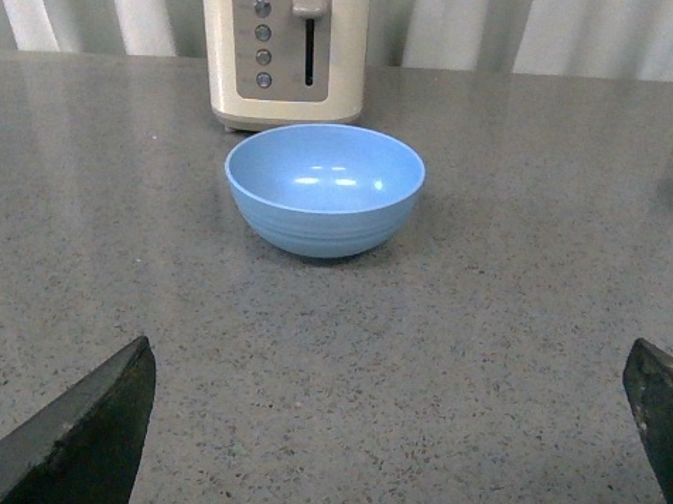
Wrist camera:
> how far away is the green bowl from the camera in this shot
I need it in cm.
There isn't a green bowl in this view.
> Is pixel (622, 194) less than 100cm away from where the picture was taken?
Yes
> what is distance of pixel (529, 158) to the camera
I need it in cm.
53.9cm.
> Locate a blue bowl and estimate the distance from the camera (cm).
(325, 188), 44.2cm
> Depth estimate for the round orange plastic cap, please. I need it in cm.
I can't find the round orange plastic cap in this picture.
